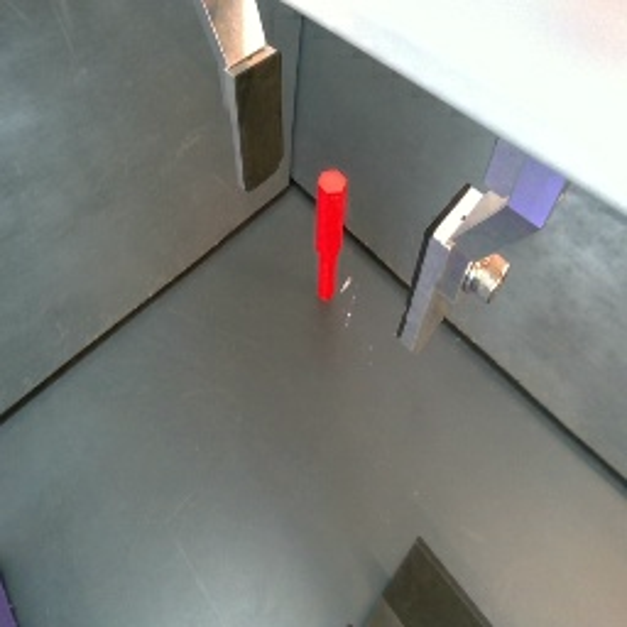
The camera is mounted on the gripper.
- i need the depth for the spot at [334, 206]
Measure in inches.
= 11.7
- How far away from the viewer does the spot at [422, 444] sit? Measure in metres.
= 0.303
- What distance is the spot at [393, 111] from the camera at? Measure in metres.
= 0.381
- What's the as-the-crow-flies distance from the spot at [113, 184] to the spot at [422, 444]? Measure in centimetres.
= 31.3
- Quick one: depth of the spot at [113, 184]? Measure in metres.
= 0.340
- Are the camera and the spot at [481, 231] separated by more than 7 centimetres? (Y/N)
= Y
